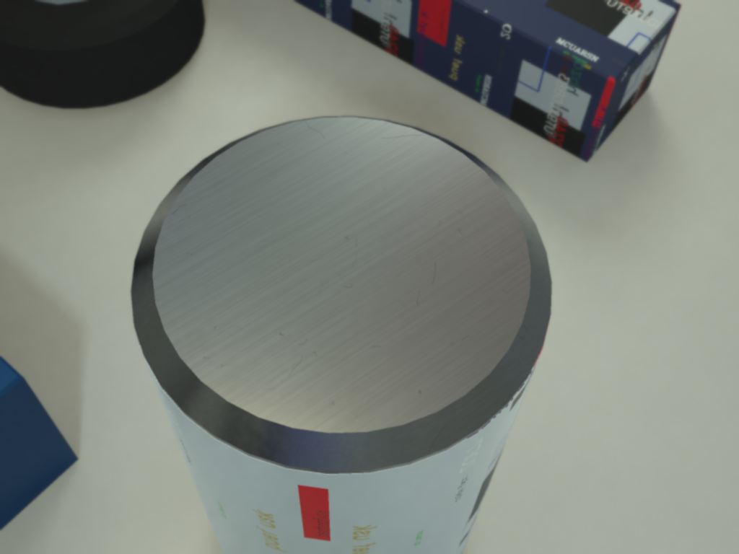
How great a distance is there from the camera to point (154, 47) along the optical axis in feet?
0.999

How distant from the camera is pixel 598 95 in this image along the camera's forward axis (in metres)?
0.284

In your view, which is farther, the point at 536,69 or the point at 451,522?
the point at 536,69

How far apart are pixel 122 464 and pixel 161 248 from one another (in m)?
0.127

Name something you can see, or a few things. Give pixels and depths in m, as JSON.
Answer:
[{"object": "can", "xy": [341, 334], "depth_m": 0.132}]

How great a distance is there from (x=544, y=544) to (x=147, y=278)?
147mm

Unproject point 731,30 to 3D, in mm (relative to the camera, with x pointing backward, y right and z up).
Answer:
(-347, 139, 95)

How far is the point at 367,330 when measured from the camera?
13.3cm

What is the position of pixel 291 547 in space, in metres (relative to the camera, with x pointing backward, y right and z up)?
(-0.160, -0.014, -0.048)

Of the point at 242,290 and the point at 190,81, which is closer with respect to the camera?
the point at 242,290

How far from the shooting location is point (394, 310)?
0.134 meters

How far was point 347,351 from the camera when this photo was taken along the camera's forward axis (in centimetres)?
13.1

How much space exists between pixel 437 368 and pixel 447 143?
0.143ft

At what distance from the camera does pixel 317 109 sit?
0.320 m

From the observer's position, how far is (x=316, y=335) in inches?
5.19

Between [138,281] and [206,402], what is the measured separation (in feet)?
0.079

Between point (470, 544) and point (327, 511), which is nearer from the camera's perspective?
point (327, 511)

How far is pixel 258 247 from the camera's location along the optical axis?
14.0 cm
